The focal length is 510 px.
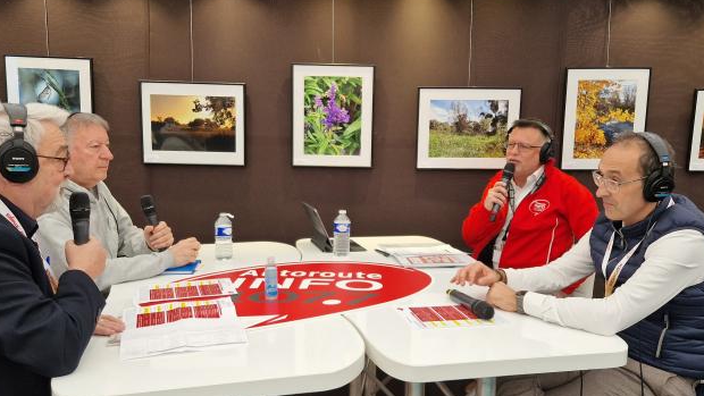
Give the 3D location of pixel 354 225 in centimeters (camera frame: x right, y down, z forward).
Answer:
(2, 20, 371)

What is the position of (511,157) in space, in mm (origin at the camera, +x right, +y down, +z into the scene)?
(944, -242, 2993)

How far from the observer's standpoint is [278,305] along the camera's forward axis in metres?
1.97

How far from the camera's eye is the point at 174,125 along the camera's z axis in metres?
3.60

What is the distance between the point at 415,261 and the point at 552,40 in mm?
2013

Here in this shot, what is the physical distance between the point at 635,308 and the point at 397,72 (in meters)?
2.36

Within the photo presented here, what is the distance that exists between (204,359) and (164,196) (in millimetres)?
2435

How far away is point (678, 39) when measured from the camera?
11.6 feet

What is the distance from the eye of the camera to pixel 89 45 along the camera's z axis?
11.7 ft

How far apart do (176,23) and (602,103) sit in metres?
3.05

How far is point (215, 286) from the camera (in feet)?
7.22

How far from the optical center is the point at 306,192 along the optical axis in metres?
3.70

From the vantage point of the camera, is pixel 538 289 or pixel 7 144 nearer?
pixel 7 144

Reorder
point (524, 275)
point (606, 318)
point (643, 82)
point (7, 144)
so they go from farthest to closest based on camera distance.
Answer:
point (643, 82) → point (524, 275) → point (606, 318) → point (7, 144)

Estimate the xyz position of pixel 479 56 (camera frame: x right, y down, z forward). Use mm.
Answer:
(910, -1012, 3602)

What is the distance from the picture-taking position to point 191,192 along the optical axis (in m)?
3.68

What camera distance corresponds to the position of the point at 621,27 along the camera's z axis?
354 cm

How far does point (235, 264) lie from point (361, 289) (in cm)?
76

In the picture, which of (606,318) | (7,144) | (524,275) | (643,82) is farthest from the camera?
(643,82)

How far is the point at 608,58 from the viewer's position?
3.56 metres

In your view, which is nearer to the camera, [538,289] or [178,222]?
[538,289]

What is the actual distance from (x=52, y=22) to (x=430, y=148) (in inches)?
109

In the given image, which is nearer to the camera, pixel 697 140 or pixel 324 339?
pixel 324 339
